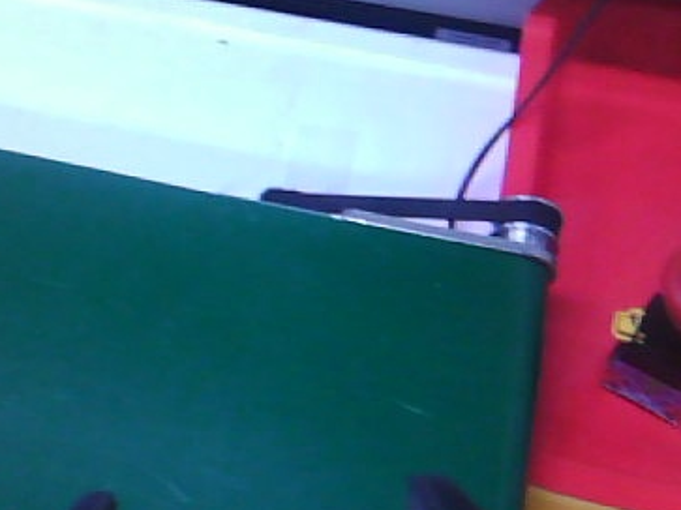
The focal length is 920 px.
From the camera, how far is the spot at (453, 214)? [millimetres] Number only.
356
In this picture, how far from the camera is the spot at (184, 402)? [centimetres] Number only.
30.6
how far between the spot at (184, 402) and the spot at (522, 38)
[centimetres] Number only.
25.4
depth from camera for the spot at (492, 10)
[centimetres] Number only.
47.9
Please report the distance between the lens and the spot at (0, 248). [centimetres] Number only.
33.1
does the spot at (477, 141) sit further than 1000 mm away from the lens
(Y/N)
N.
